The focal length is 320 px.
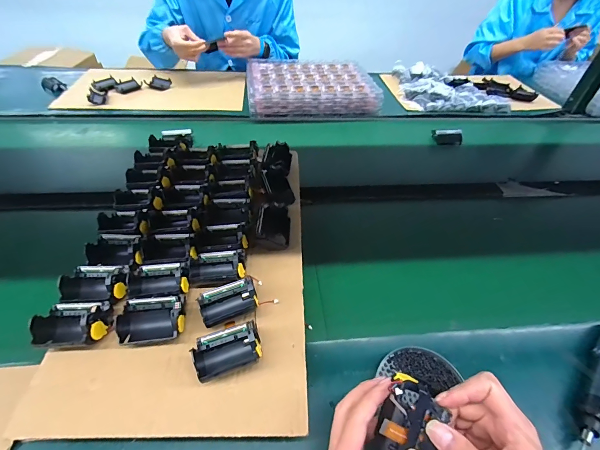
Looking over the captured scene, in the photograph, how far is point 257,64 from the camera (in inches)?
39.77

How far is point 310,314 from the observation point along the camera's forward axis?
47.7 cm

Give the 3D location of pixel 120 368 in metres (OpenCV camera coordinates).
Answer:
(-0.198, 0.158, 0.355)

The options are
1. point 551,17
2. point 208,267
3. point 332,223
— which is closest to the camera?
point 208,267

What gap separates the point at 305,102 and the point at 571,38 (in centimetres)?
101.6

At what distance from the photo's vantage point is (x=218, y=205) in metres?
0.527

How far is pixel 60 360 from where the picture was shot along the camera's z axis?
1.146 feet

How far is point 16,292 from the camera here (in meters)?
0.532

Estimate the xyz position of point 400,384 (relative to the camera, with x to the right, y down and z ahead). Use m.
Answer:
(0.092, 0.146, 0.295)

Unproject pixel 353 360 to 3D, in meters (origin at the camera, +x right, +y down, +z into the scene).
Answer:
(0.071, 0.178, 0.423)

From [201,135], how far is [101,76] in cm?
36.9

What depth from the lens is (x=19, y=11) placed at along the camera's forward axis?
1.423 m

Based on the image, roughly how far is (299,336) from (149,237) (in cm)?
25.8

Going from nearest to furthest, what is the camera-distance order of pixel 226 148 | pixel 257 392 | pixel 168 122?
pixel 257 392 → pixel 226 148 → pixel 168 122

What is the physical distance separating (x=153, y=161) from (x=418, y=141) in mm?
744

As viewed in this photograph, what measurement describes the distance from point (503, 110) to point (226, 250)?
0.942m

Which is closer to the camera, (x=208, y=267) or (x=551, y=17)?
(x=208, y=267)

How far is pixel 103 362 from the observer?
14.07 inches

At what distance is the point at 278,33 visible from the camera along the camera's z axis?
112.9 cm

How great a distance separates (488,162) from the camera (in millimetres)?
1021

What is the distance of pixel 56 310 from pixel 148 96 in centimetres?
72.8

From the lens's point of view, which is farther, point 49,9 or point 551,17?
point 49,9
